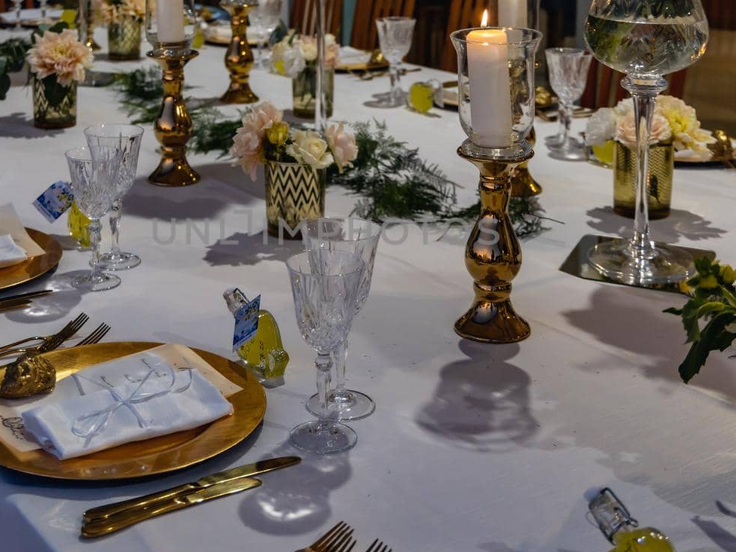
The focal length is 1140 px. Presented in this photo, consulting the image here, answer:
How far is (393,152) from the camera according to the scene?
83.1 inches

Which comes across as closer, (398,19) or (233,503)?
(233,503)

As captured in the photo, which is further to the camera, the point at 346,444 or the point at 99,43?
the point at 99,43

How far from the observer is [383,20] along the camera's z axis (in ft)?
8.30

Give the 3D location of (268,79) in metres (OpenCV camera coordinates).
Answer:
(-0.26, -0.51, 2.93)

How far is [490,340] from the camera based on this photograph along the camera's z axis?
1379 millimetres

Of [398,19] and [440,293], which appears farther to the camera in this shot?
[398,19]

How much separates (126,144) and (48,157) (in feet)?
2.29

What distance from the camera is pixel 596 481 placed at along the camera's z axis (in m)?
1.07

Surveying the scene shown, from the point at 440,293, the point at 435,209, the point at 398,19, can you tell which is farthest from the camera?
the point at 398,19

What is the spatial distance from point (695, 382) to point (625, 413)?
133 millimetres

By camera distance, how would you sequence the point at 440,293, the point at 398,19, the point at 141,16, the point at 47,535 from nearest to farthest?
1. the point at 47,535
2. the point at 440,293
3. the point at 398,19
4. the point at 141,16

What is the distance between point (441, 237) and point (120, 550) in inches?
36.6

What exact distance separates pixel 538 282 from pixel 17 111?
146cm

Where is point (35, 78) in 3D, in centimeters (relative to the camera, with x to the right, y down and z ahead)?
(-69, -41, 232)

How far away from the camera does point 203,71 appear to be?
299 centimetres

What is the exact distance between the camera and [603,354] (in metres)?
1.36

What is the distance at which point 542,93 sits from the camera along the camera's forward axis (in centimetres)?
252

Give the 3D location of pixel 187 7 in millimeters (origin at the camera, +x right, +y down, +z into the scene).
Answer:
(-337, -504, 2112)

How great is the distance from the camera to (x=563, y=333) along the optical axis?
1.41m

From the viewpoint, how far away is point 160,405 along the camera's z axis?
112 cm

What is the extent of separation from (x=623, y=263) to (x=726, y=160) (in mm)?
617

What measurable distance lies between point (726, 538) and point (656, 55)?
2.44 feet
